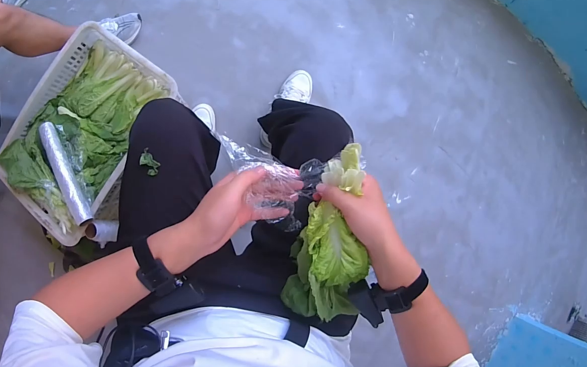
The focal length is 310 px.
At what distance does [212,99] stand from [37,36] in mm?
612

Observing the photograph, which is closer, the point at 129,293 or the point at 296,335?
the point at 129,293

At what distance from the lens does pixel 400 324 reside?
0.379 metres

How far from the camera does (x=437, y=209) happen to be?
118.1 centimetres

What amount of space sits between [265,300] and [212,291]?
0.080 metres

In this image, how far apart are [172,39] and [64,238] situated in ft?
2.454

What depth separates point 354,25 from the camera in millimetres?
1075

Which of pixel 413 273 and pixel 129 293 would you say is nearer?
pixel 129 293

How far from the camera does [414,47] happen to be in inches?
45.43

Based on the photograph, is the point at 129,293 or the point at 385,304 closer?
the point at 129,293

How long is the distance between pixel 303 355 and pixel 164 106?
431mm

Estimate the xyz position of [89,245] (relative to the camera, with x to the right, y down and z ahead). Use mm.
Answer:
(-641, 222, 832)

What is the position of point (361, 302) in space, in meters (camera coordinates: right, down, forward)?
(0.101, 0.173, 0.422)

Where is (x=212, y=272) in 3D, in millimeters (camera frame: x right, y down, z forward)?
(-123, 142, 465)

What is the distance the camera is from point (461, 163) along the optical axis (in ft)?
3.982

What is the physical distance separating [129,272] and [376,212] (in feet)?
1.006

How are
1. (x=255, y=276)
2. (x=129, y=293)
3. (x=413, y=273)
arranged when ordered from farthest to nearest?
(x=255, y=276), (x=413, y=273), (x=129, y=293)

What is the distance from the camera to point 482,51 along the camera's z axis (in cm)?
125.5

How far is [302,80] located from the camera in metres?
0.984

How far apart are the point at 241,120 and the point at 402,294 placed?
80.8 cm

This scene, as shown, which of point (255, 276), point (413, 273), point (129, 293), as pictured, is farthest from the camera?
point (255, 276)

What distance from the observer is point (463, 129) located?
4.014 feet

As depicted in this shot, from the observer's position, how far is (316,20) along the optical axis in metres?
1.032
